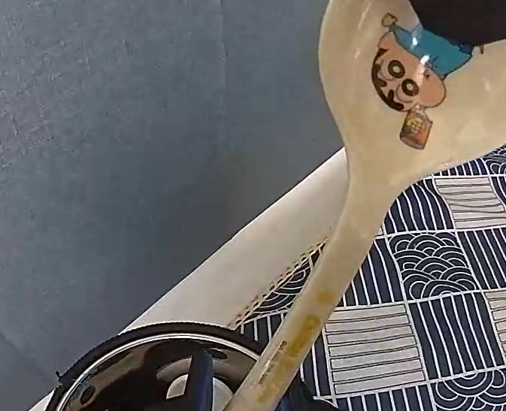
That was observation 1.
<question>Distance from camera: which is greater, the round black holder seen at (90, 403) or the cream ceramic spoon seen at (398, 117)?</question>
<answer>the round black holder</answer>
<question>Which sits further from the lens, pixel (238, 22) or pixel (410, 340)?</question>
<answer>pixel (410, 340)</answer>
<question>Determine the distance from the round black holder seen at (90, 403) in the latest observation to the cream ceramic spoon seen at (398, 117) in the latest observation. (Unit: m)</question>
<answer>approx. 0.157 m</answer>
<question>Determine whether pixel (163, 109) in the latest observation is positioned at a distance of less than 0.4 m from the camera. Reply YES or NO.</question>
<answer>YES</answer>
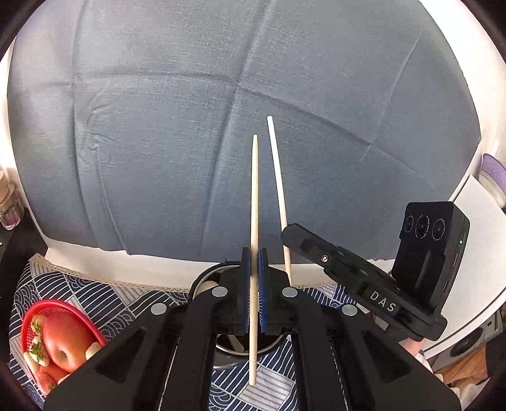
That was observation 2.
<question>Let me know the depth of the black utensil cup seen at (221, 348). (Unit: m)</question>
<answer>approx. 0.131 m</answer>
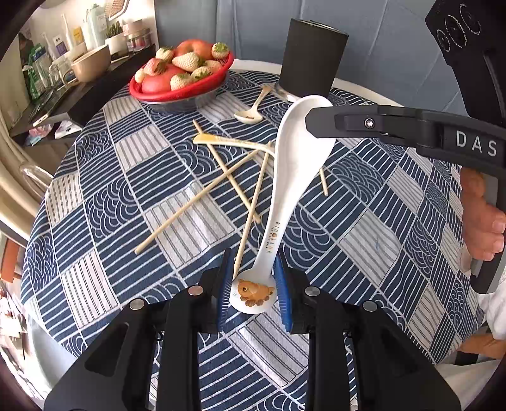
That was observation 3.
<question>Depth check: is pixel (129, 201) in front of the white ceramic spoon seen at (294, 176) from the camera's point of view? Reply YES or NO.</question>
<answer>NO</answer>
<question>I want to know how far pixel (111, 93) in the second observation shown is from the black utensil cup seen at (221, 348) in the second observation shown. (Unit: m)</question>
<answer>approx. 0.270 m</answer>
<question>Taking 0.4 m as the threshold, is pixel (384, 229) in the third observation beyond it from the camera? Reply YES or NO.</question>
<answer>NO</answer>
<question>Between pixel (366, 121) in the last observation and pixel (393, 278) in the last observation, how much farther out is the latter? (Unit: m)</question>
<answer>approx. 0.096 m</answer>
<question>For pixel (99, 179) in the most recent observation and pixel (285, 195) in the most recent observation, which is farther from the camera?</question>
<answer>pixel (99, 179) in the most recent observation</answer>
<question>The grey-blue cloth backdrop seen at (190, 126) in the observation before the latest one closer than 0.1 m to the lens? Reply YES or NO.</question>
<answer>NO</answer>
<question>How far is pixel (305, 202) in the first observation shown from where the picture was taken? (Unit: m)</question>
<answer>approx. 0.452 m</answer>
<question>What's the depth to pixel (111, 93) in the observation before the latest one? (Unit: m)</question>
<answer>approx. 0.140 m</answer>
